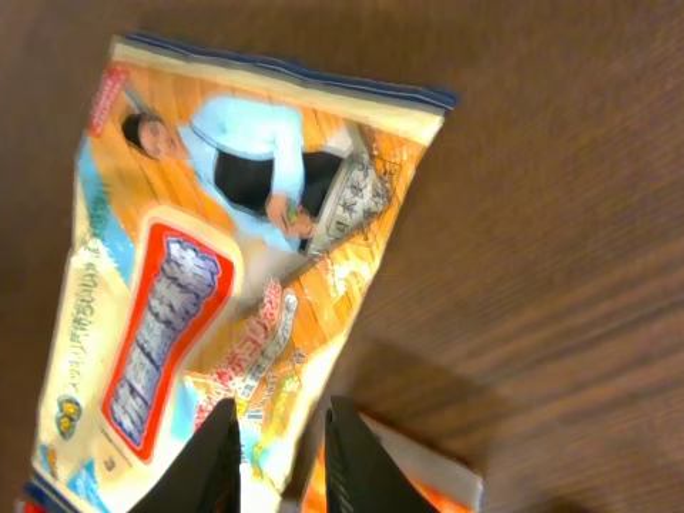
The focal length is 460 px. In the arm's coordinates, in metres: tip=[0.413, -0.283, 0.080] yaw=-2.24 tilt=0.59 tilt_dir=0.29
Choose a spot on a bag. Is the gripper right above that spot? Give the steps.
Bag: at (251, 154)
Where the gripper would land: (391, 326)
Offset right in the picture ≈ -0.039 m
Offset up in the picture ≈ 0.059 m
Picture right, in the arm's axes = (cos(yaw), sin(yaw)) = (cos(-2.24), sin(-2.24)) = (-0.620, -0.784)
Picture up, in the arm's axes = (-sin(yaw), cos(yaw)) = (0.784, -0.620)
Move = offset right · picture right + offset up · picture up = -0.039 · (-0.620, -0.784) + 0.059 · (0.784, -0.620) = (0.070, -0.006) m
New position = tip + move = (0.413, -0.283) + (0.070, -0.006) = (0.483, -0.289) m
Distance to move = √(0.070² + (-0.006)²) = 0.070 m
Lined up (within 0.02 m)? 0.070 ≥ 0.02, so no
